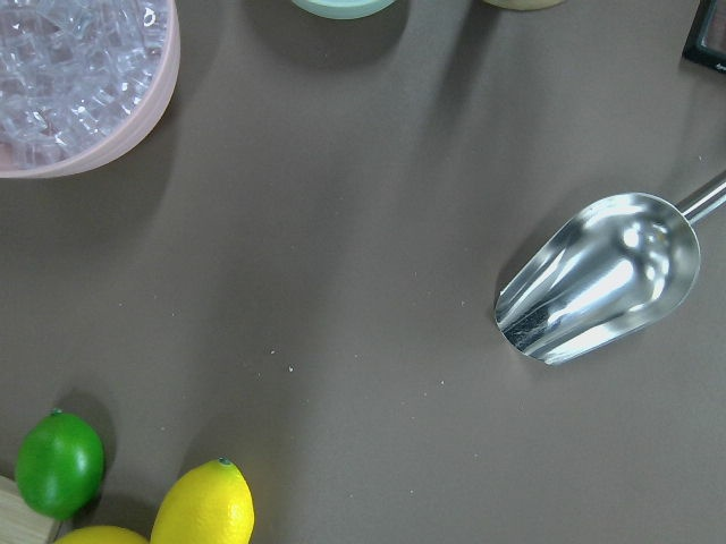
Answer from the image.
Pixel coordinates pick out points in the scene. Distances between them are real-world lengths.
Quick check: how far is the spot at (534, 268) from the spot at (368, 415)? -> roughly 16.9 cm
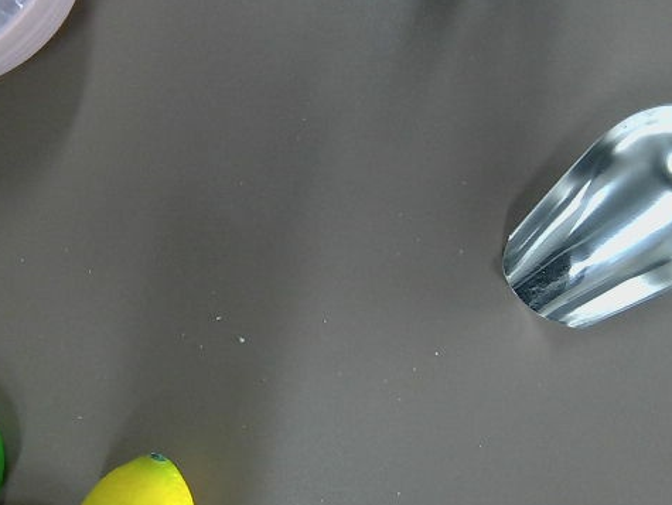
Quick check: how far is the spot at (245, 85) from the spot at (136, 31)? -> roughly 7.4 cm
